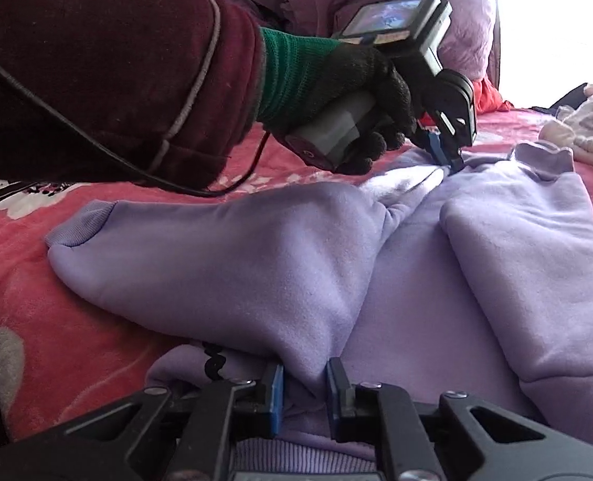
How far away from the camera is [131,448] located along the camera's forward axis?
61 millimetres

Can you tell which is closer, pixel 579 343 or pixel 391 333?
pixel 579 343

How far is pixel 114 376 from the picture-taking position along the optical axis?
0.180 metres

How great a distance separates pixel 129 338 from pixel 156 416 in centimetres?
14.7

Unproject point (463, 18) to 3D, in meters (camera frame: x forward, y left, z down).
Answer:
(0.606, -0.308, -0.427)

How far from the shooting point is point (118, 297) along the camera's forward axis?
0.208 meters

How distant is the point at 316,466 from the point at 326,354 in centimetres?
4.1

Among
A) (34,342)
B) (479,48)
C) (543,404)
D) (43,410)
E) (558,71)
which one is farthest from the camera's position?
(558,71)

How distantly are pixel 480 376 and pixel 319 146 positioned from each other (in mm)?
179

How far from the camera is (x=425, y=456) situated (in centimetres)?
6.0

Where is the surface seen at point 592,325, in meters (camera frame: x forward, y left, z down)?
(0.141, -0.136, 0.035)

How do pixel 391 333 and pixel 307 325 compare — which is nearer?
pixel 307 325

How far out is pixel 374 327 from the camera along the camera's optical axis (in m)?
0.192

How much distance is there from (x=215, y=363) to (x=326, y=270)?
6.2 centimetres

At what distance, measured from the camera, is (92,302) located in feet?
0.751

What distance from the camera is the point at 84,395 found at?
0.167 m

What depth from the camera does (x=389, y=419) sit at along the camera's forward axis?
0.075 m

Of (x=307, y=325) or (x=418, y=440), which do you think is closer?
(x=418, y=440)

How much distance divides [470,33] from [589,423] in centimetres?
74.2

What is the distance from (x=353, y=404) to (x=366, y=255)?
110 mm

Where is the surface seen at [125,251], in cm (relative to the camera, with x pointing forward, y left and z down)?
(24.6, 11.5, 0.6)

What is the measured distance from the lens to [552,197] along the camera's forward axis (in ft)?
0.956

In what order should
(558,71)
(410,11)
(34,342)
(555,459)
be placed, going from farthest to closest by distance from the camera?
(558,71) → (410,11) → (34,342) → (555,459)
